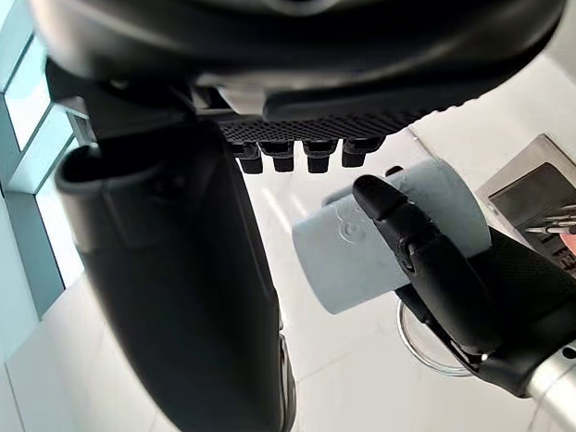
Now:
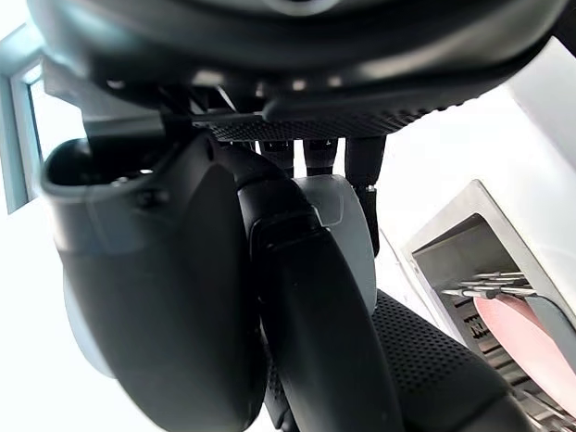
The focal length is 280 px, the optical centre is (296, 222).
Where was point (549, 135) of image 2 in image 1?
out of view
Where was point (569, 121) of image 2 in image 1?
out of view
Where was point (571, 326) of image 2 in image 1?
out of view
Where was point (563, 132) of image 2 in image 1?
out of view
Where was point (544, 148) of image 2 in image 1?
out of view
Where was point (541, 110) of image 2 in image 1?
out of view
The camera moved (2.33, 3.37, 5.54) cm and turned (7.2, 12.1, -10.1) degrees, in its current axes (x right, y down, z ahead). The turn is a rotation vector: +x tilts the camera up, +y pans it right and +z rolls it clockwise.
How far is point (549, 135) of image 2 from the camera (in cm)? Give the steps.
Match in image 1: out of view, so can't triangulate
Estimated depth ≈ 15.0 cm
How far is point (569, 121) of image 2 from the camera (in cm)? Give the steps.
Match in image 1: out of view, so can't triangulate
Estimated depth ≈ 14.3 cm
